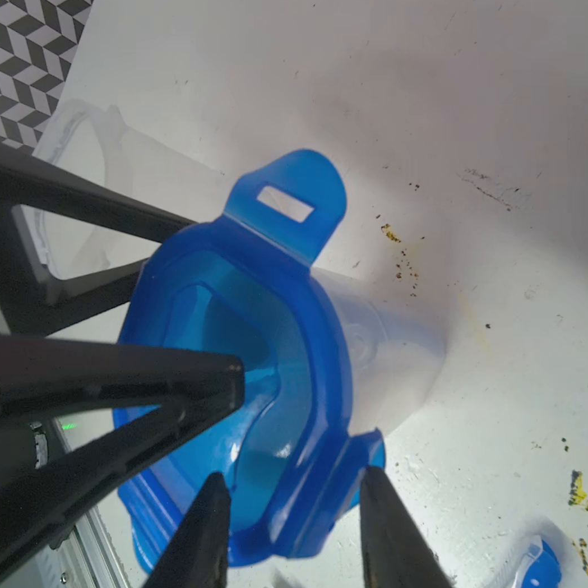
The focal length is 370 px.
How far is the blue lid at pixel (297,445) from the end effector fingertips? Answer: Estimated at 14 mm.
